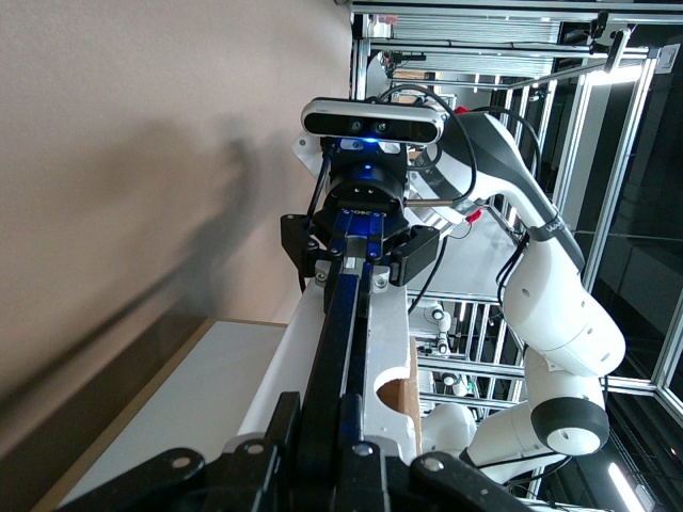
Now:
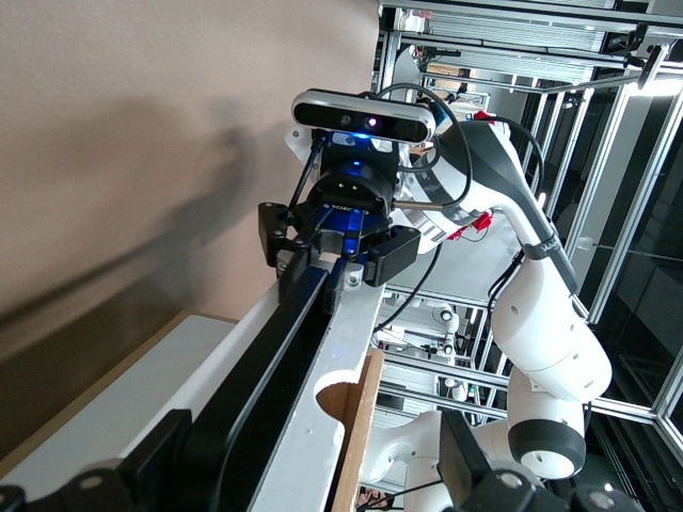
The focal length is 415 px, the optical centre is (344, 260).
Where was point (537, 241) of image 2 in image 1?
[542, 223]
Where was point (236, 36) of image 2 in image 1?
[235, 51]
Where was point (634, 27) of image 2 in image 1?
[593, 15]
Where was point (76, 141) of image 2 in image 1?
[107, 161]
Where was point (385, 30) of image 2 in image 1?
[355, 38]
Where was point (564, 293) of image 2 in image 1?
[572, 271]
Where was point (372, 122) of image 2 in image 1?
moved
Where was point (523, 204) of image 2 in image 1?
[525, 188]
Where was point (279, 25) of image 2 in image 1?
[269, 38]
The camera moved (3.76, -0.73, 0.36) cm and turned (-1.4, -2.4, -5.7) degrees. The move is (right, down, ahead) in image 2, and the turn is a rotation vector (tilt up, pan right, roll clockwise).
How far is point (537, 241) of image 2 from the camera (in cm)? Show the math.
In image 1: (542, 223)
Lens distortion: small
Without the rotation = (542, 223) rotated by (1.4, 2.4, 5.7) degrees = (567, 233)
Parallax in x = 567 - 537 = 30 px
Pixels from centre = 567 - 344 = 223 px
Depth = (focal length · move right - pixels from centre · move ahead) / parallax = (415 · 3.76 - 223 · 0.36) / 30 = (1560.4 - 80.28) / 30 = 1480.12 / 30 = 49.3 cm
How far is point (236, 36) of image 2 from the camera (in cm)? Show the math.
In image 1: (235, 51)
Lens distortion: small
Without the rotation = (235, 51) rotated by (1.4, 2.4, 5.7) degrees = (274, 31)
Parallax in x = 274 - 236 = 38 px
Pixels from centre = 274 - 344 = -70 px
Depth = (focal length · move right - pixels from centre · move ahead) / parallax = (415 · 3.76 - (-70) · 0.36) / 38 = (1560.4 - (-25.2)) / 38 = 1585.6 / 38 = 41.7 cm
